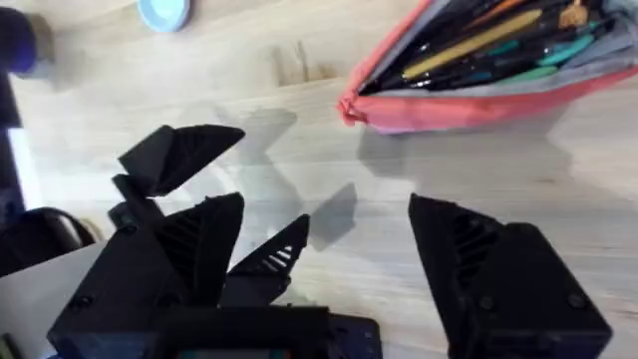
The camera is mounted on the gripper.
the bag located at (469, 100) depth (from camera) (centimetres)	26.9
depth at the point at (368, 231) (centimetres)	42.1
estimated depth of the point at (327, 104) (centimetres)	40.4
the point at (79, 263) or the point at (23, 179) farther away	point at (23, 179)
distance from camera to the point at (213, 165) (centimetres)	49.6
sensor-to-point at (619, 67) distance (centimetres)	23.2
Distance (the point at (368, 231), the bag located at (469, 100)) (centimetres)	20.2
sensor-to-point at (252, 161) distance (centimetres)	46.7
